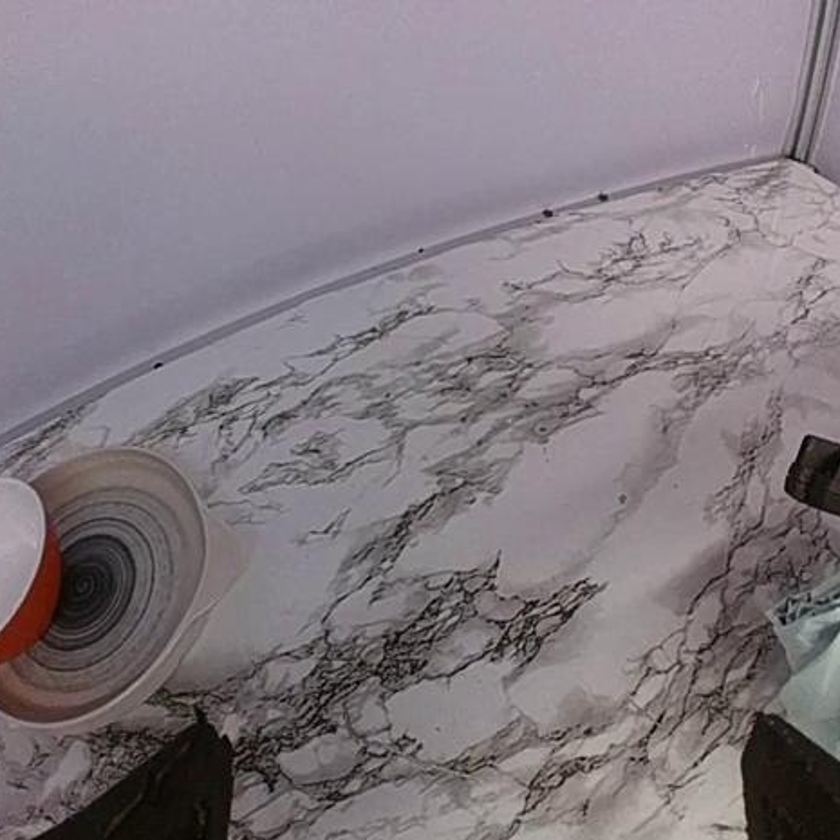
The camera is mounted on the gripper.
With the gripper as reference, the grey ringed plate seen at (125, 569) sits to the left.
In the gripper's forward direction, the gap from the tips to the grey ringed plate seen at (125, 569) measures 18.9 cm.
